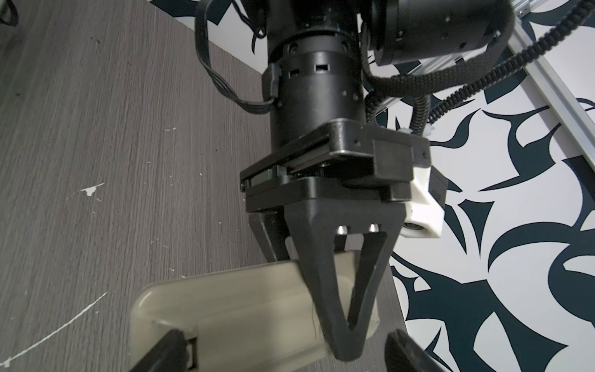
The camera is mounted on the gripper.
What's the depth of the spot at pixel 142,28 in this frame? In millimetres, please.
388 mm

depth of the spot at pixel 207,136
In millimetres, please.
393 mm

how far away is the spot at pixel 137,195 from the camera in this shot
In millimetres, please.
288 mm

